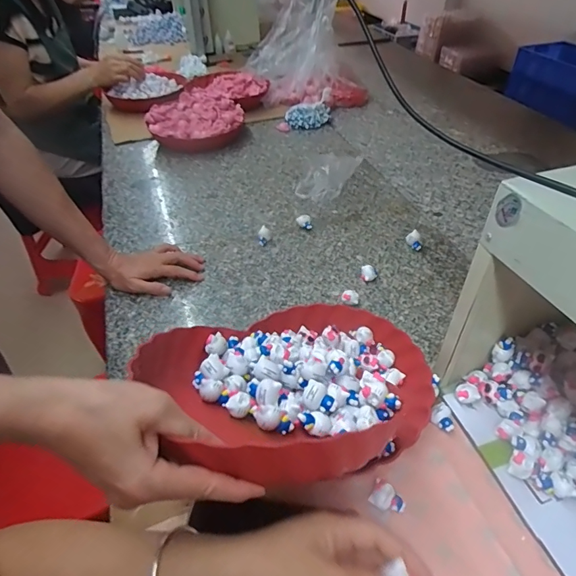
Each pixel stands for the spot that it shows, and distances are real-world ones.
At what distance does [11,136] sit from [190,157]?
490 millimetres

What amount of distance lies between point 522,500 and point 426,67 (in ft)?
4.697

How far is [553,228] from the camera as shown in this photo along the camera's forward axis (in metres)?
0.309

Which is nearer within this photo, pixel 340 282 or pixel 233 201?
pixel 340 282

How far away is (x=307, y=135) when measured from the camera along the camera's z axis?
3.663 feet

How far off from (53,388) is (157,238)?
58.2cm

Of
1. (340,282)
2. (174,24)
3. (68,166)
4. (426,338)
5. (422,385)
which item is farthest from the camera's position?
(174,24)

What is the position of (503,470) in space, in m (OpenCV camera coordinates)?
(0.225, 0.190, 0.434)

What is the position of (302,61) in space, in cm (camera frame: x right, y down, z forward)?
(4.1, -62.6, 119.0)

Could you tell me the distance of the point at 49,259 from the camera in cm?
175.2

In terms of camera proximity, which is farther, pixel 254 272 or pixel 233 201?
pixel 233 201

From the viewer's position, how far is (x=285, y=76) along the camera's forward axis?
128.5 cm

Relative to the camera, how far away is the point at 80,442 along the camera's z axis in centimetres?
24.1

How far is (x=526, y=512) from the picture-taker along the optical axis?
1.332ft

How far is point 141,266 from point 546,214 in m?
0.571

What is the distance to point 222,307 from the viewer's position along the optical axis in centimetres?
65.2

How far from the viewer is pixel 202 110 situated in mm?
1096

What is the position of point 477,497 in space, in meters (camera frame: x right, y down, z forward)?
(0.194, 0.214, 0.427)

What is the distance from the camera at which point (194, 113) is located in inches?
43.67

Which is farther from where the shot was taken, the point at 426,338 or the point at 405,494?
the point at 426,338

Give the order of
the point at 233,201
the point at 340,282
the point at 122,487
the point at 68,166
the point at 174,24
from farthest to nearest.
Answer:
the point at 174,24 > the point at 68,166 > the point at 233,201 > the point at 340,282 > the point at 122,487

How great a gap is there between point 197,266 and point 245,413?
0.386 m

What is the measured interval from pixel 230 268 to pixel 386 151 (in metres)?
0.549
